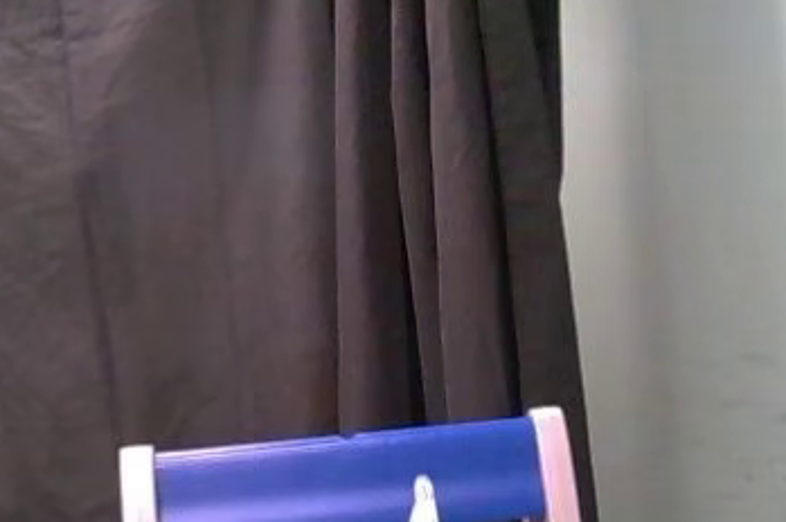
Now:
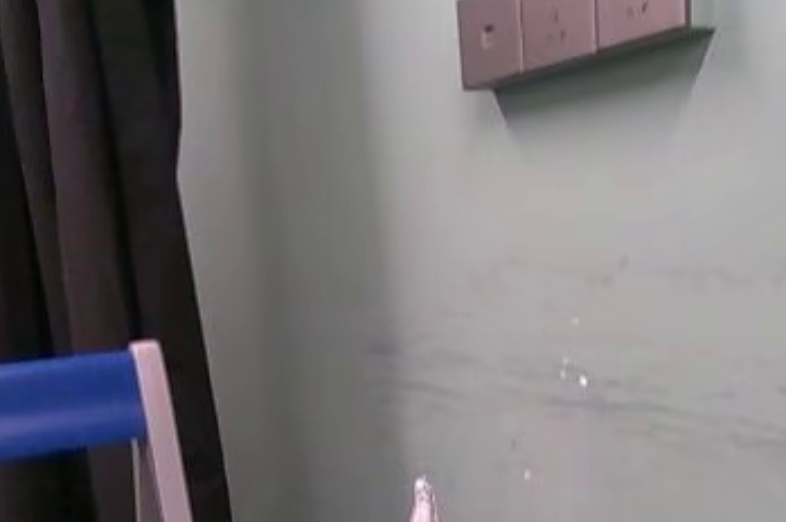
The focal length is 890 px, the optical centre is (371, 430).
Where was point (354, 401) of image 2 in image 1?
[755, 477]
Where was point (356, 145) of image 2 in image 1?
[772, 181]
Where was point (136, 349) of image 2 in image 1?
[536, 417]
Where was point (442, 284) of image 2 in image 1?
out of view
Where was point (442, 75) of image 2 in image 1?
out of view
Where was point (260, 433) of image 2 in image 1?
[630, 504]
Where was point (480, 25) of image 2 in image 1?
out of view
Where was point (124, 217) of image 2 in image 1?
[508, 271]
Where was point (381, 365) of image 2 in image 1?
out of view
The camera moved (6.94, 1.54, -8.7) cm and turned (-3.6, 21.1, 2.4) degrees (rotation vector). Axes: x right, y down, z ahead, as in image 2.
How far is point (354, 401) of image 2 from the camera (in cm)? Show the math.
Same point in image 1: (755, 477)
Lens distortion: small
Corrected for the turn = (755, 477) rotated by (3.6, -21.1, -2.4) degrees = (406, 411)
Shift in x = 406 - 354 = 52 px
Pixels from centre = 406 - 371 = 35 px
Depth = (focal length × move right - pixels from centre × move ahead) / shift = (890 × 6.94 - 35 × (-8.7)) / 52 = (6176.6 - (-304.5)) / 52 = 6481.1 / 52 = 124.6 cm
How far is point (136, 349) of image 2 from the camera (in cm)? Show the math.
Same point in image 1: (536, 417)
Lens distortion: small
Corrected for the turn = (536, 417) rotated by (3.6, -21.1, -2.4) degrees = (203, 360)
Shift in x = 203 - 136 = 67 px
Pixels from centre = 203 - 371 = -168 px
Depth = (focal length × move right - pixels from centre × move ahead) / shift = (890 × 6.94 - (-168) × (-8.7)) / 67 = (6176.6 - 1461.6) / 67 = 4715 / 67 = 70.4 cm
